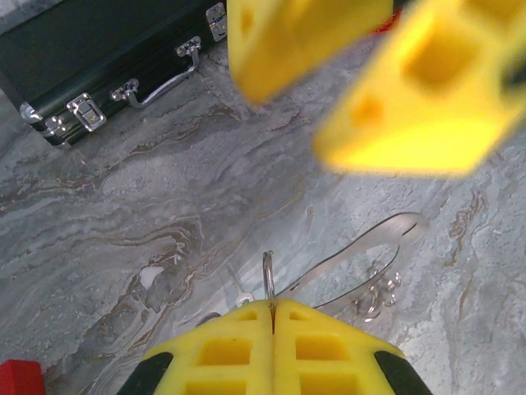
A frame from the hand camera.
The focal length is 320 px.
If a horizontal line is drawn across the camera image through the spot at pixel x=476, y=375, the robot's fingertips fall above it.
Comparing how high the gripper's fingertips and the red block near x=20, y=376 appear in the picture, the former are higher.
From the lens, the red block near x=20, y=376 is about 23 cm away.
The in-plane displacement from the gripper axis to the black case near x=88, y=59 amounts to 20 cm to the left and 6 cm up.
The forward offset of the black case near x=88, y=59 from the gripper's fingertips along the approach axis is 31 cm.
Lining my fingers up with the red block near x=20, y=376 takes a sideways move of 18 cm to the left.
